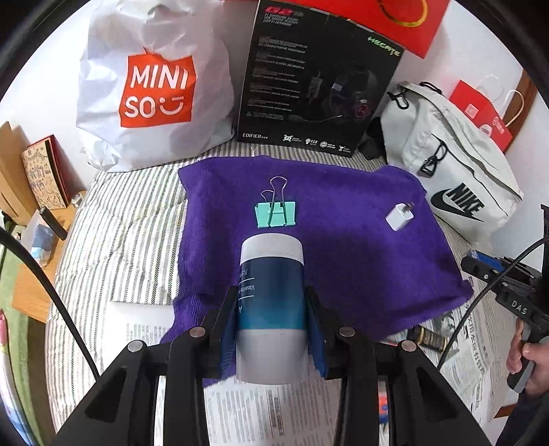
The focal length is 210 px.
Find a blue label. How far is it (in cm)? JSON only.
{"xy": [271, 299], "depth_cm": 9.0}
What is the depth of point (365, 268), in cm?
22.4
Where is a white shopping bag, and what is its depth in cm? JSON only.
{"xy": [157, 96], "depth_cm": 15.3}
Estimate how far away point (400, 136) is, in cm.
29.3
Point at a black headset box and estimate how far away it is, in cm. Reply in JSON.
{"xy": [319, 71], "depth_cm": 21.3}
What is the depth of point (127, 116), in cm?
16.3
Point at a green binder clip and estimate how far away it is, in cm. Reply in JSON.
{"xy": [273, 214], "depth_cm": 22.3}
